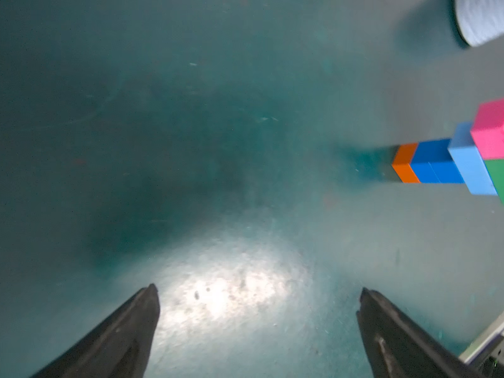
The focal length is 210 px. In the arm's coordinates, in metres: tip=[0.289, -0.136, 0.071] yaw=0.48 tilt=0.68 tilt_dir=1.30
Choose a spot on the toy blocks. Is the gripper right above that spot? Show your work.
Toy blocks: pixel (483, 157)
Spot straight below the gripper: (218, 261)
Gap right in the image ≈ 0.196 m
Gap up in the image ≈ 0.071 m
Image right, in the arm's axes = (cos(yaw), sin(yaw)) = (cos(0.48), sin(0.48)) = (0.887, 0.462)
Image up, in the arm's axes = (-sin(yaw), cos(yaw)) = (-0.462, 0.887)
Move = gap right * image right + gap up * image up = 0.196 * (0.887, 0.462) + 0.071 * (-0.462, 0.887) = (0.141, 0.154) m
Target = tip + move = (0.289, -0.136) + (0.141, 0.154) = (0.430, 0.018) m
Length of the move = sqrt(0.141^2 + 0.154^2) = 0.209 m
Lined up (within 0.02 m)? 0.209 >= 0.02, so no
